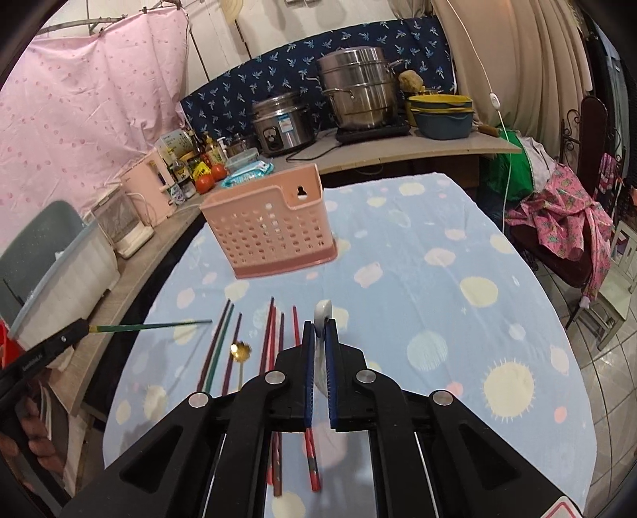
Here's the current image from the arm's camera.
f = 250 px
Distance of the spot at pixel x=252, y=325 from the lens? -> 33.7 cm.
how much deeper in the frame is the rice cooker located at x=281, y=124 than the wooden counter located at x=398, y=153 -> 22.1 cm.
How far is the blue dotted tablecloth located at x=438, y=279 from me, looking through this camera? -> 30.7 cm.
Work out how far the pink appliance located at x=147, y=183 is from the camera's viewpoint. -> 66.9 cm.
What is the distance between the camera and the spot at pixel x=413, y=363? -> 23.6 cm.
Is the gold spoon located at x=241, y=353 at less than 50 cm from the camera? Answer yes or no. -> Yes.
How far is the pink perforated utensil basket located at x=270, y=226 from where the picture was taken? -> 35.8 cm.
